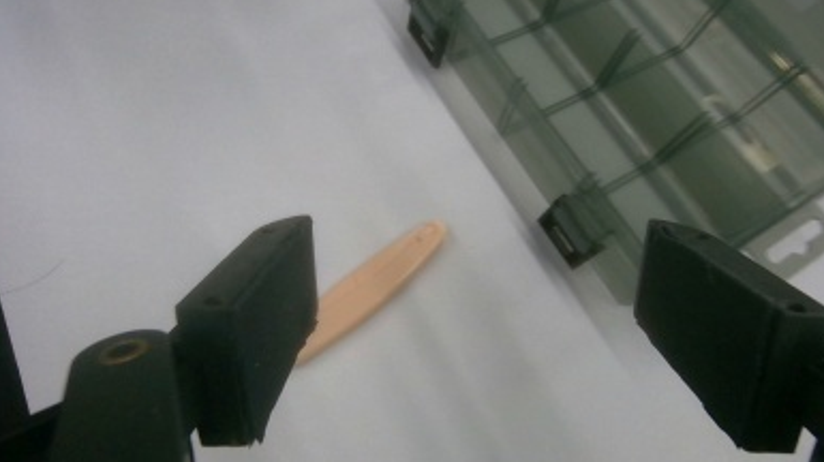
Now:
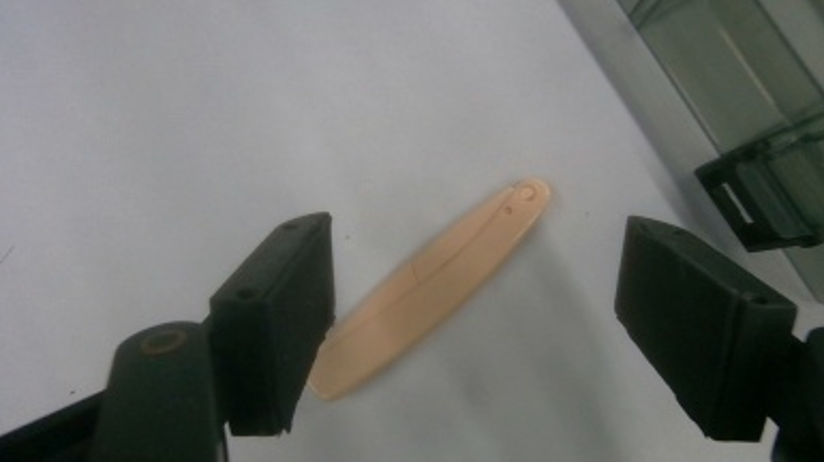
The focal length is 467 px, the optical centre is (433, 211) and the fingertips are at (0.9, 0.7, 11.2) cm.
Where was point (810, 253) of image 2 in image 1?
[606, 269]
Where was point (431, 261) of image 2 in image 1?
[367, 273]
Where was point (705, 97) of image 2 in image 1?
[539, 175]
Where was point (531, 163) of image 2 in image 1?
[435, 213]
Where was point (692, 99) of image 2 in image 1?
[534, 177]
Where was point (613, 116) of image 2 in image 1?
[487, 186]
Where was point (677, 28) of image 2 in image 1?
[525, 137]
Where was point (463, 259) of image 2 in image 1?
[389, 271]
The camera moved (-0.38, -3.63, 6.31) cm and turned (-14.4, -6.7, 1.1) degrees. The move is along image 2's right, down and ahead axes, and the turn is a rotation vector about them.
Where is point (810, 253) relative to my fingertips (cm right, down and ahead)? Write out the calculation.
Match in image 1: (606, 269)
Lens distortion: small
With the camera's turn undone = (606, 269) rotated by (14.4, 6.7, -1.1) degrees = (672, 147)
Parallax in x = 672 - 810 = -138 px
Pixels from centre = 672 - 433 = 239 px
Depth = (focal length · move right - pixels from centre · move ahead) / parallax = (467 · (-0.38) - 239 · 6.31) / (-138) = (-177.46 - 1508.09) / (-138) = -1685.55 / (-138) = 12.2 cm
Right of the camera ≈ 10.0 cm
Down from the camera ≈ 1.1 cm
Offset = (right, down, depth) - fingertips = (10.0, 1.1, 12.2) - (0.9, 0.7, 11.2) = (9.1, 0.4, 1.0) cm
Between the fingers? no
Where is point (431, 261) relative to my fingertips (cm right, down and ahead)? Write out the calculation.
Match in image 1: (367, 273)
Lens distortion: small
With the camera's turn undone = (367, 273) rotated by (14.4, 6.7, -1.1) degrees = (422, 156)
Parallax in y = 156 - 261 = -105 px
Pixels from centre = 156 - 211 = -55 px
Depth = (focal length · move down - pixels from centre · move ahead) / parallax = (467 · (-3.63) - (-55) · 6.31) / (-105) = (-1695.21 - (-347.05)) / (-105) = -1348.16 / (-105) = 12.8 cm
Right of the camera = (x - centre x) · depth / focal length = (431 - 433) · 12.8 / 467 = -0.1 cm
Down from the camera = (y - centre y) · depth / focal length = (261 - 211) · 12.8 / 467 = 1.4 cm
Offset = (right, down, depth) - fingertips = (-0.1, 1.4, 12.8) - (0.9, 0.7, 11.2) = (-1.0, 0.7, 1.6) cm
Between the fingers? maybe
